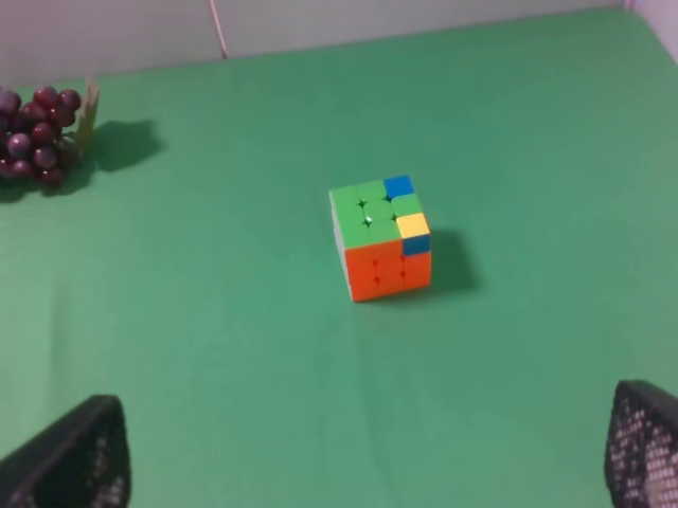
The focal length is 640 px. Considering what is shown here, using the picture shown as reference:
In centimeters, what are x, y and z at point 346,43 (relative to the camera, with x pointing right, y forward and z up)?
(1.1, 66.1, 22.1)

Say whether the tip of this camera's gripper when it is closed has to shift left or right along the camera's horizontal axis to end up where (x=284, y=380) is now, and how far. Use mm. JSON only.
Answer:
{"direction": "left", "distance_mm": 37}

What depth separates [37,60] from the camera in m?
0.65

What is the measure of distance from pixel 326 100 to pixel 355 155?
0.287 feet

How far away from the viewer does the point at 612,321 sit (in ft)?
1.34

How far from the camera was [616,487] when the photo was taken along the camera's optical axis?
116 mm

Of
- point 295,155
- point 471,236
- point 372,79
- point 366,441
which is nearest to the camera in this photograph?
point 366,441

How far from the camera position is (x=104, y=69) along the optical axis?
661 millimetres

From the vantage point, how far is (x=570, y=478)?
13.55 inches

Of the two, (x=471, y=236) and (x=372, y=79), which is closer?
(x=471, y=236)

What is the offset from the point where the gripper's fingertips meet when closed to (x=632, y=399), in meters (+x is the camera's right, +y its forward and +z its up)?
(0.045, -0.012, 0.007)

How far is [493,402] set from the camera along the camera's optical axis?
1.238 ft

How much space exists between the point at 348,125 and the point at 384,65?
0.321ft

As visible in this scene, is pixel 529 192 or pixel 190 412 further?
pixel 529 192

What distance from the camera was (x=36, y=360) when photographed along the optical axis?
431mm

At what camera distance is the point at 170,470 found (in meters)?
0.37

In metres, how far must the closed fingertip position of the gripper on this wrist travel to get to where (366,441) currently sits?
0.26

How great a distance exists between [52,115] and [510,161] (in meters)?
0.36

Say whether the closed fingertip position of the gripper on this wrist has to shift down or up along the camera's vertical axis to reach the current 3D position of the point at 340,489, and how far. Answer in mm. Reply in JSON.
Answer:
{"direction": "down", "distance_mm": 96}

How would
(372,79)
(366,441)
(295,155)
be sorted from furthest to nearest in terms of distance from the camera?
(372,79) → (295,155) → (366,441)

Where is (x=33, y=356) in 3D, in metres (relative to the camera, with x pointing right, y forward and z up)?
(-0.204, 0.434, -0.066)

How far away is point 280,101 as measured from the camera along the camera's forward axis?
0.60 meters

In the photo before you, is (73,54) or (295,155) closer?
(295,155)

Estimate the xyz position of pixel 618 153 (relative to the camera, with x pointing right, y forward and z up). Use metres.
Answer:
(0.222, 0.509, 0.082)

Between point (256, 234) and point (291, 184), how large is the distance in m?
0.06

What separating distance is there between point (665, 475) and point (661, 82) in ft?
1.82

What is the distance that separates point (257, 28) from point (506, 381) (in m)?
0.44
